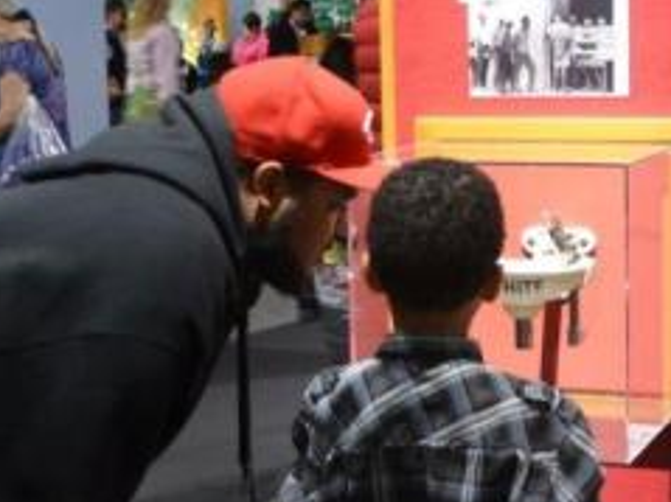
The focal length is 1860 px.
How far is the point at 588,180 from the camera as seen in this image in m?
2.73

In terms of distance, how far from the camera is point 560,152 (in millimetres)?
2835

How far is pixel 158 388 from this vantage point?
5.10 feet

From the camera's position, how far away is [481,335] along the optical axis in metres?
2.86

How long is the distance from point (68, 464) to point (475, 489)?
57 cm

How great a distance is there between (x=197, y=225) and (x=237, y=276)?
10cm

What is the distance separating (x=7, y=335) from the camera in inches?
61.4

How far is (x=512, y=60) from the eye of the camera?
293 centimetres

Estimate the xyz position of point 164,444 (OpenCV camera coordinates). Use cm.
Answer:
(-15, 17, 170)

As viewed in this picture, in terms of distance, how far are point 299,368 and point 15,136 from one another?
1.35 meters

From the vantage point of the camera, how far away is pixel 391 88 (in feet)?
10.0

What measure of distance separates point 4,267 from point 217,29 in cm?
1498

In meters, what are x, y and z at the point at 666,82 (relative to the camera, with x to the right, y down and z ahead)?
(0.51, -0.26, 2.85)

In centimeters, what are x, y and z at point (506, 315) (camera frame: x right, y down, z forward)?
(26, 10, 281)

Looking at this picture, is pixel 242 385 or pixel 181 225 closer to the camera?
pixel 181 225

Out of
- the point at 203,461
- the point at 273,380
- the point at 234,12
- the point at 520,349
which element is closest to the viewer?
the point at 520,349

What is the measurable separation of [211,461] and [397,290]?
3605mm

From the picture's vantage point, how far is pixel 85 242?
1578 mm

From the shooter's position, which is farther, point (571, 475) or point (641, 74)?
point (641, 74)

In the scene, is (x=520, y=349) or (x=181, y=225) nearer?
(x=181, y=225)

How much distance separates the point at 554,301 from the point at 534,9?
478 mm

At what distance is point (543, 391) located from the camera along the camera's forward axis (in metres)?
2.03

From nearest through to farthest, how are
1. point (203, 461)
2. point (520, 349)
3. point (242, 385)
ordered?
point (520, 349)
point (242, 385)
point (203, 461)
